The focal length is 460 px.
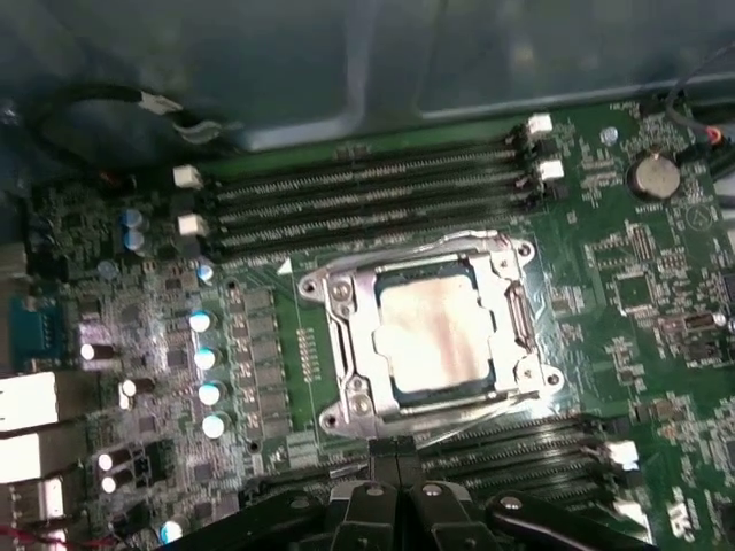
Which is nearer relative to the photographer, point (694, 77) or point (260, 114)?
point (260, 114)

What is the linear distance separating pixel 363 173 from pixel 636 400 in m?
0.152

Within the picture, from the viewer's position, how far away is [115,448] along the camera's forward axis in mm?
179

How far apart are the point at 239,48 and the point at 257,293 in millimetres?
89

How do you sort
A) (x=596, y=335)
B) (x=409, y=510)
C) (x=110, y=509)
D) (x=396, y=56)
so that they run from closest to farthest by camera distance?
1. (x=409, y=510)
2. (x=396, y=56)
3. (x=110, y=509)
4. (x=596, y=335)

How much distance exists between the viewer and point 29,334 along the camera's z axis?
0.175 meters

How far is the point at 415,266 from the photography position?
19.0cm

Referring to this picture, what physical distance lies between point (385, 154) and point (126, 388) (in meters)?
0.141

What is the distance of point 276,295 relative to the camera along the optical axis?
7.51 inches

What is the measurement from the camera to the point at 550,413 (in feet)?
0.617

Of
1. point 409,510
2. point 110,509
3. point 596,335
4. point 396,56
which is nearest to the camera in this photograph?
point 409,510

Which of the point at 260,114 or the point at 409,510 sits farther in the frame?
the point at 260,114

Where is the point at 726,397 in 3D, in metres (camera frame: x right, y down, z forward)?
(0.155, 0.051, 0.194)

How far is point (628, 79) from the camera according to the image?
7.80 inches

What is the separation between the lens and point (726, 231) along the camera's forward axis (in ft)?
0.673

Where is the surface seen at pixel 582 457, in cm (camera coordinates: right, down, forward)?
(8.8, 7.2, 18.3)

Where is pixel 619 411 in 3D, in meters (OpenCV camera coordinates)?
(0.107, 0.055, 0.191)

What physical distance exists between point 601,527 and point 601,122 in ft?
0.595

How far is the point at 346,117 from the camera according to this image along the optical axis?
192 mm

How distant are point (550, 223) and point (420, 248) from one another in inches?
2.37

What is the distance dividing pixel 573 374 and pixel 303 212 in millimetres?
133

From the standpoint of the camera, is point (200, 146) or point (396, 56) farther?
point (200, 146)

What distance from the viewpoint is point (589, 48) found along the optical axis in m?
0.168
